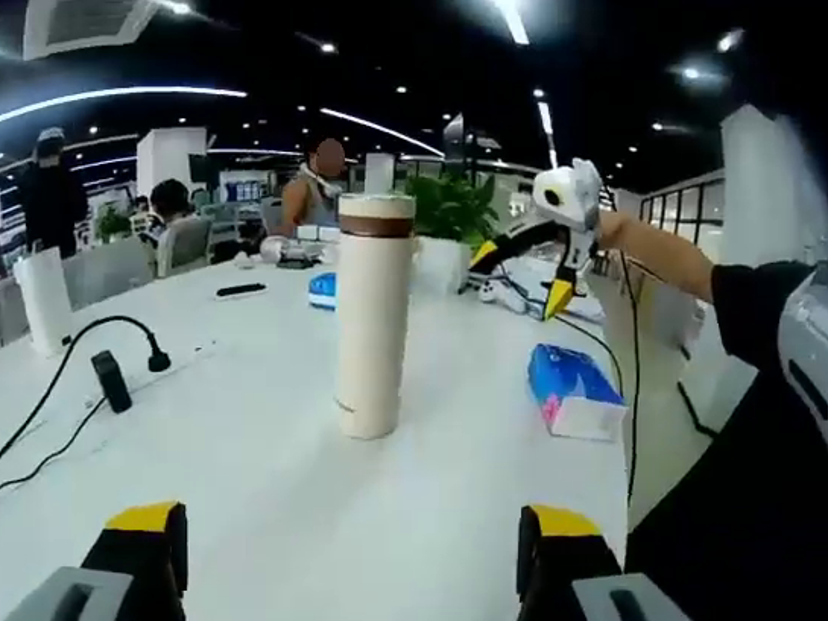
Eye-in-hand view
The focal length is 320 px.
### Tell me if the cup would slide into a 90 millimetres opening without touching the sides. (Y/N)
Y

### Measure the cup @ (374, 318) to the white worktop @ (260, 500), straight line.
174 millimetres

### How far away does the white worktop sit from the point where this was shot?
235 millimetres

